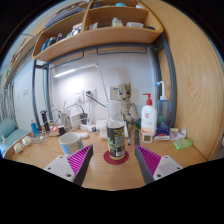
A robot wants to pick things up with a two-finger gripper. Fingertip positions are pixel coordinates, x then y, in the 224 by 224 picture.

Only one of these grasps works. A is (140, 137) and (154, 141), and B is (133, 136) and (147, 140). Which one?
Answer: A

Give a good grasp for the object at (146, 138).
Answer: [[138, 138], [155, 140]]

